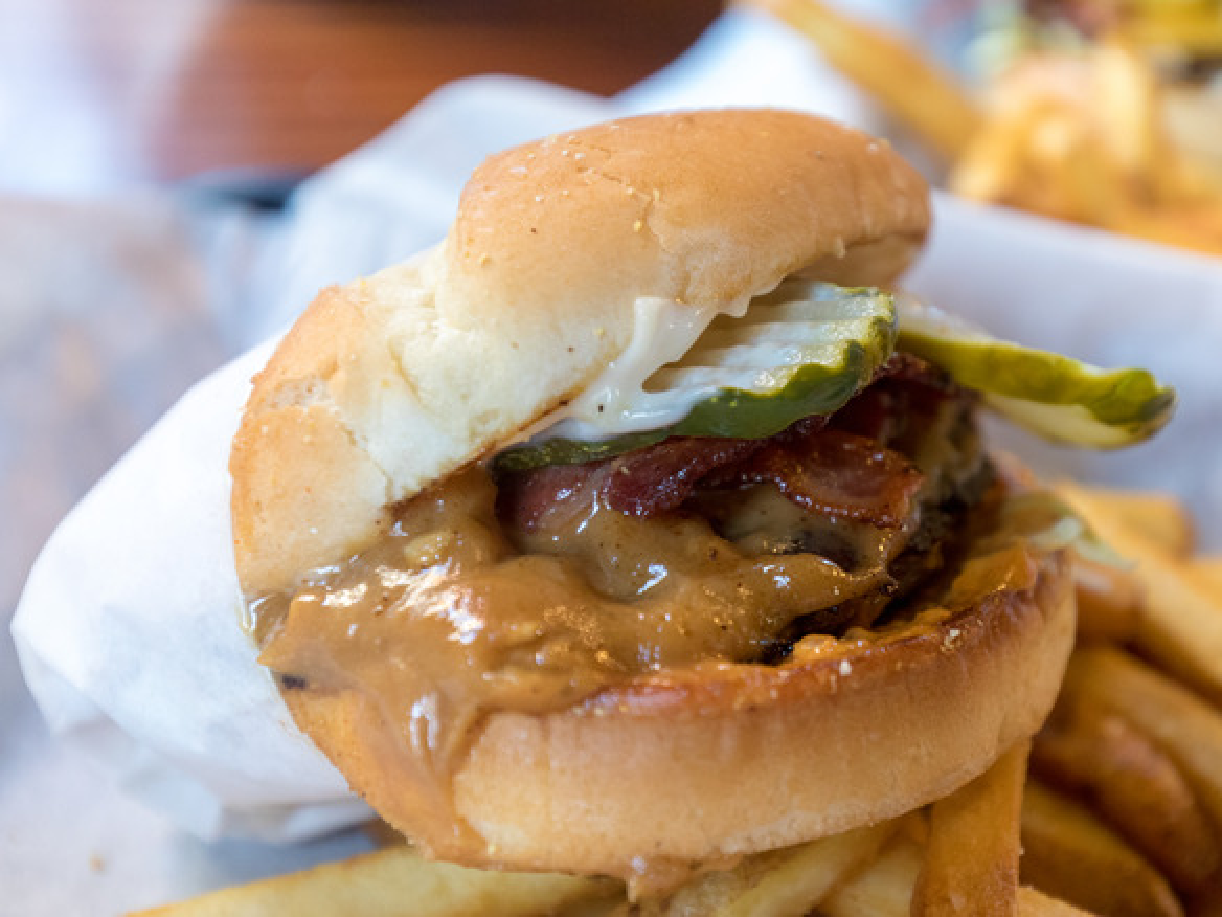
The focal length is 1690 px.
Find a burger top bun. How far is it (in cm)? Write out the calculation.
Location: (545, 306)
Edges: (237, 476), (865, 137)
Span in pixels = sqrt((865 - 237)**2 + (476 - 137)**2) = 714 px
Real span ~ 8.9 cm
Depth = focal length * real span / span in pixels = 1690 * 8.9 / 714 = 21.1 cm
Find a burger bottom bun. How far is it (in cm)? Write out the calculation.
Location: (731, 744)
Edges: (379, 813), (1064, 668)
Span in pixels = sqrt((1064 - 379)**2 + (813 - 668)**2) = 700 px
Real span ~ 8.5 cm
Depth = focal length * real span / span in pixels = 1690 * 8.5 / 700 = 20.5 cm
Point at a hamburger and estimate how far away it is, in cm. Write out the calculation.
Location: (658, 505)
Edges: (247, 580), (1168, 405)
Span in pixels = sqrt((1168 - 247)**2 + (580 - 405)**2) = 937 px
Real span ~ 11.7 cm
Depth = focal length * real span / span in pixels = 1690 * 11.7 / 937 = 21.1 cm
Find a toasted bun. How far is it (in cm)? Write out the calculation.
Location: (534, 356)
Edges: (471, 181), (798, 840)
Span in pixels = sqrt((798 - 471)**2 + (840 - 181)**2) = 736 px
Real span ~ 9.1 cm
Depth = focal length * real span / span in pixels = 1690 * 9.1 / 736 = 20.9 cm
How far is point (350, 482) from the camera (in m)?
0.209
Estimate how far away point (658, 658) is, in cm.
20.6
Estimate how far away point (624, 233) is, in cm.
21.0
